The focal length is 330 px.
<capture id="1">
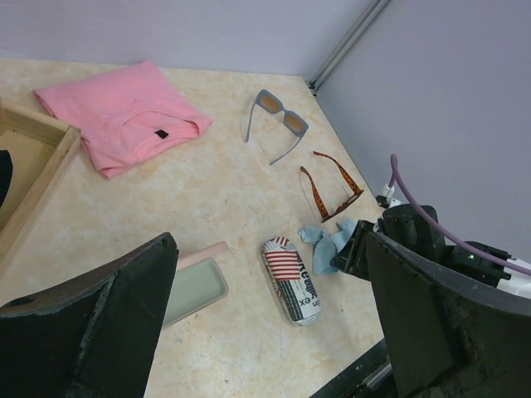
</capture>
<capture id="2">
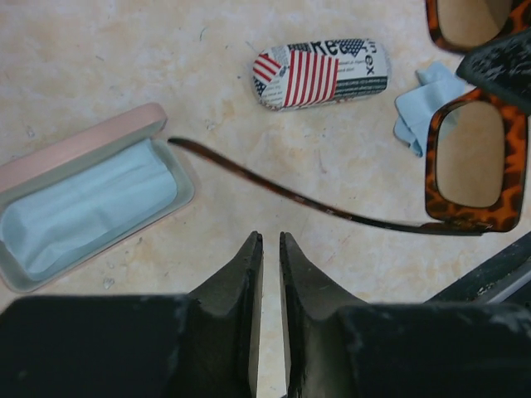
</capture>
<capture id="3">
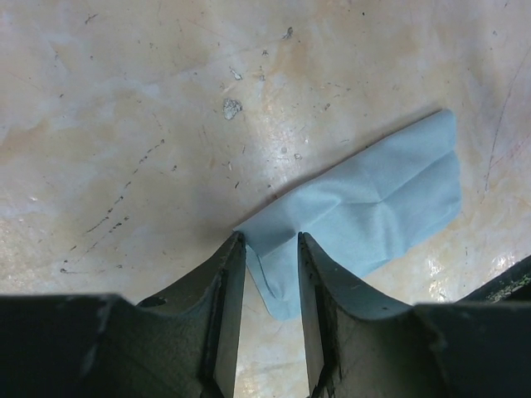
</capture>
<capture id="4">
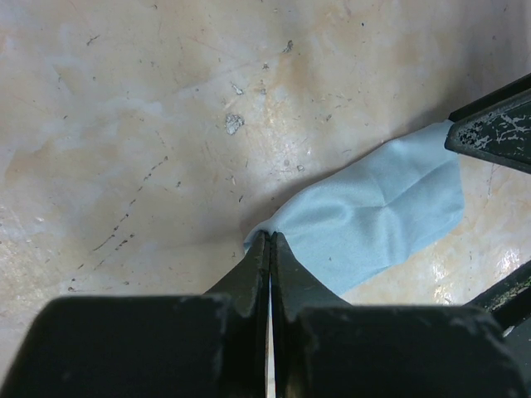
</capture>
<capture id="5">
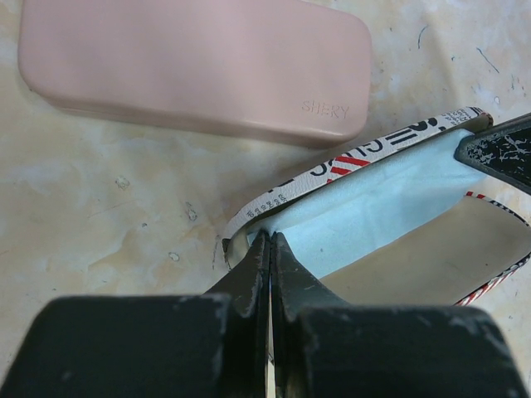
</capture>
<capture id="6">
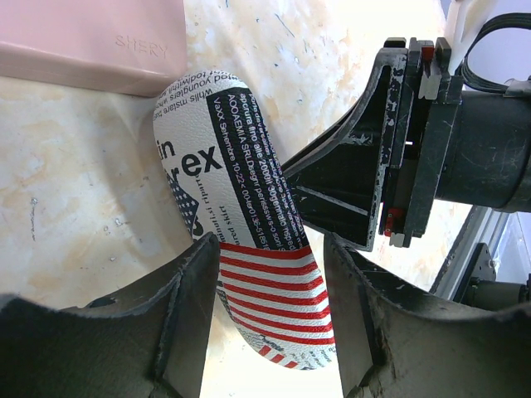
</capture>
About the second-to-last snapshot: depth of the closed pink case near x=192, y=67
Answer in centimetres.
about 14.8 cm
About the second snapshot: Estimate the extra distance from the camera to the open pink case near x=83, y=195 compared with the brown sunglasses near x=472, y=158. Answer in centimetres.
about 11.5 cm
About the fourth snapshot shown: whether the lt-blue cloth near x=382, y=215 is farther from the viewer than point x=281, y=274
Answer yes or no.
yes
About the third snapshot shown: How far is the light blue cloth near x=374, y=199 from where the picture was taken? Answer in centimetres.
about 16.4 cm
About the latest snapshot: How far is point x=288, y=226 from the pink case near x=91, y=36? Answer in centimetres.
about 12.2 cm
